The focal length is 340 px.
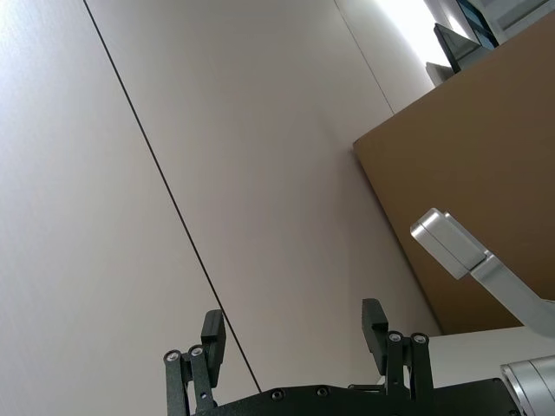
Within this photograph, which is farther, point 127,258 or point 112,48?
point 112,48

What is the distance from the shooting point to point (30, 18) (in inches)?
20.20

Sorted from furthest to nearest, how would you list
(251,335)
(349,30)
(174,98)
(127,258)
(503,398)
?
(349,30)
(174,98)
(251,335)
(127,258)
(503,398)

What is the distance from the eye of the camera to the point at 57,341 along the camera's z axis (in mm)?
394

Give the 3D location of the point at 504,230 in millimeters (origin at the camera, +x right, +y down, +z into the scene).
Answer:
(487, 58, 732)

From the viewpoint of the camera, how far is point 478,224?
76.4 centimetres

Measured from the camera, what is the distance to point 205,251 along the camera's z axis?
0.57m

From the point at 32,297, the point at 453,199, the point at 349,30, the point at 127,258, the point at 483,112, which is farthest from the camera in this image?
the point at 349,30

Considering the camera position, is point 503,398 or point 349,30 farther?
point 349,30

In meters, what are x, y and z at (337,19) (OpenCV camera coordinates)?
(0.207, -0.647, 1.195)

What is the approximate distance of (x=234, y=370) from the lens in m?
0.52

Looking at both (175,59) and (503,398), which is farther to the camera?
(175,59)

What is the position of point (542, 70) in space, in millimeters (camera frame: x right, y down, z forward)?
(490, -246, 629)

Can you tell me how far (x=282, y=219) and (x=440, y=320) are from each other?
1.704ft

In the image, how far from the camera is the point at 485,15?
287.8cm

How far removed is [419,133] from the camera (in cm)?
80.6

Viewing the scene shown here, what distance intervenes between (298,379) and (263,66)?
687 millimetres

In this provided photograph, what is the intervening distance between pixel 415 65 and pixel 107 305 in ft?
5.13

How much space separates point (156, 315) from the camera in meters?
0.48

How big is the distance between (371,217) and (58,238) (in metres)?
0.71

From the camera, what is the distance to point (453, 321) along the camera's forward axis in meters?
0.85

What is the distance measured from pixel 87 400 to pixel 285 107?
2.233 feet

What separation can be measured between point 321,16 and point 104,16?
74.5 cm
